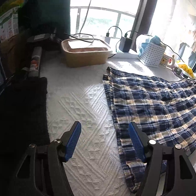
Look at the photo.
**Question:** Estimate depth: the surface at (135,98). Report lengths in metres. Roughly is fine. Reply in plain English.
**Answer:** The surface at (135,98) lies at roughly 0.20 metres from the camera.

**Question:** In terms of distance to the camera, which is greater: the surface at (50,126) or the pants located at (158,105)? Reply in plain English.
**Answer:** Out of the surface at (50,126) and the pants located at (158,105), the one further from the camera is the pants located at (158,105).

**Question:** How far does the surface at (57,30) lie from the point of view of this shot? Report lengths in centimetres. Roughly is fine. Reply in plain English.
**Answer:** The range from the camera to the surface at (57,30) is 24 centimetres.

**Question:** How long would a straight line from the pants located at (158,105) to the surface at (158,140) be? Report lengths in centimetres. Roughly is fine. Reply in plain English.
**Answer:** The 3D distance between the pants located at (158,105) and the surface at (158,140) comes to 9 centimetres.

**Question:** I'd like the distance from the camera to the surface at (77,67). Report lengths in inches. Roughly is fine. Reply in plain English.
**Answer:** From the lens, the surface at (77,67) is about 11 inches away.

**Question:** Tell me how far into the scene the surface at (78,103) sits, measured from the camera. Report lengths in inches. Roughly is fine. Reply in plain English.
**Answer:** The depth of the surface at (78,103) is 7 inches.

